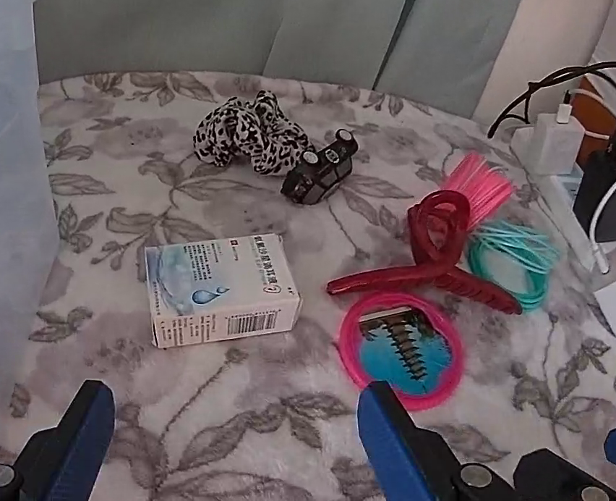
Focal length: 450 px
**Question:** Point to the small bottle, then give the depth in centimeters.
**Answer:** There isn't a small bottle in this view.

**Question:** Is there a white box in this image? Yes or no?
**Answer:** Yes.

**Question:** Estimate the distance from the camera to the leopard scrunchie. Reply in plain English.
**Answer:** I'd estimate 27.4 centimetres.

